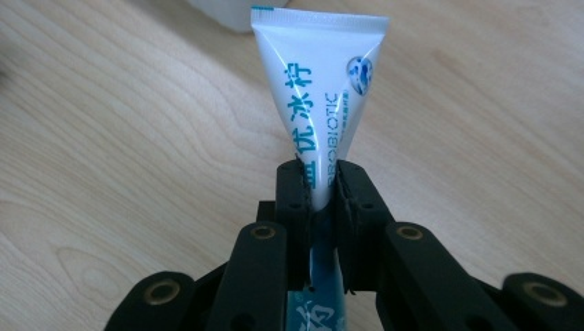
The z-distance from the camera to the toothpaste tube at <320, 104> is 8.3cm.
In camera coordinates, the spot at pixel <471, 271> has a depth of 17.0cm.
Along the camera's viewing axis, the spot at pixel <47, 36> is 18.5cm out.
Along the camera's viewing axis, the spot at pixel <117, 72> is 18.2cm out.
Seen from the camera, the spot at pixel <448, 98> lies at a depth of 18.2cm.
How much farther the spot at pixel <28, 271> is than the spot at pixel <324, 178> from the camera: 7.7cm.
